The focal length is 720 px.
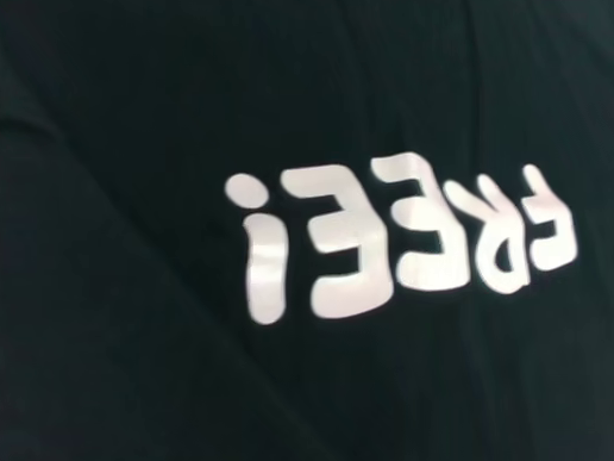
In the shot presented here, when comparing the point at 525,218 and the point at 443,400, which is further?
the point at 525,218

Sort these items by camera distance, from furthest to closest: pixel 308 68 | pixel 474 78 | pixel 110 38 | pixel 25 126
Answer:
1. pixel 474 78
2. pixel 308 68
3. pixel 110 38
4. pixel 25 126

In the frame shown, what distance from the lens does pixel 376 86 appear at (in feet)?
0.942

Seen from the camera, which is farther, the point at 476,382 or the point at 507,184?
the point at 507,184

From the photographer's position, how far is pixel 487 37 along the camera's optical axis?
1.139ft

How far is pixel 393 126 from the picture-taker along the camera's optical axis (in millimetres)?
283

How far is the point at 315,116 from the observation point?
0.858 ft

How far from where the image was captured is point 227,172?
22.9 centimetres

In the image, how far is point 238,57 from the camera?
0.251 meters

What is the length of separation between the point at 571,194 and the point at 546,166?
18 millimetres

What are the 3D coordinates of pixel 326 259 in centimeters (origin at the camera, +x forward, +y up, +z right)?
(23.7, -0.9, 0.6)

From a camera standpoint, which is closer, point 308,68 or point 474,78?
point 308,68

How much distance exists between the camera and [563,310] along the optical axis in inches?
11.76

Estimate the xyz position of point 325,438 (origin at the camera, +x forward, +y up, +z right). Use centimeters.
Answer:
(21.1, -6.1, 0.5)

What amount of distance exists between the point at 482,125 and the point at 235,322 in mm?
163

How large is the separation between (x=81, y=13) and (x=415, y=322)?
0.479 feet

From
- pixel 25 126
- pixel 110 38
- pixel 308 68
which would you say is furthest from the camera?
pixel 308 68

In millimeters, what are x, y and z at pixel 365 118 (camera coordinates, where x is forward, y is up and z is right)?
(276, 43, 22)

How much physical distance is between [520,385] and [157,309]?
14.4cm

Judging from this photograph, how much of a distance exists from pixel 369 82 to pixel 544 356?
4.98 inches

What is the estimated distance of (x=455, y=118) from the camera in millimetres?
308

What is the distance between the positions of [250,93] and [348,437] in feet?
0.384

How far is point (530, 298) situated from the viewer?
0.953 ft
